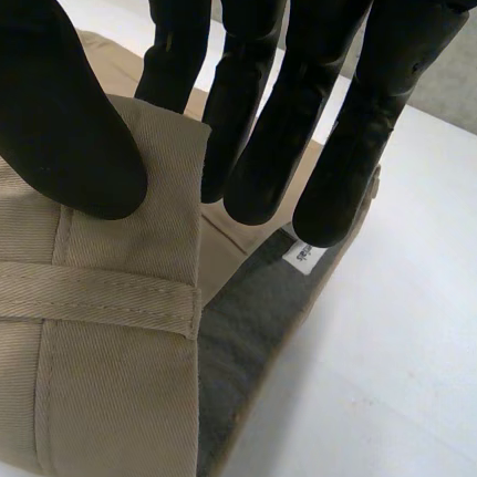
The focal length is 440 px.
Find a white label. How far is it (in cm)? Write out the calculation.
Pixel: (301, 255)
Edge pixels: (292, 245), (316, 262)
Apparent size = √((316 − 292)² + (262 − 245)²) = 29 px
Actual size ≈ 1.6 cm
Depth = focal length × actual size ÷ apparent size = 440 × 1.6 ÷ 29 = 24.3 cm
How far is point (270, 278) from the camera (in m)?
0.230
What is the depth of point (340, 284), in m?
0.246
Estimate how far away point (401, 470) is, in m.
0.167
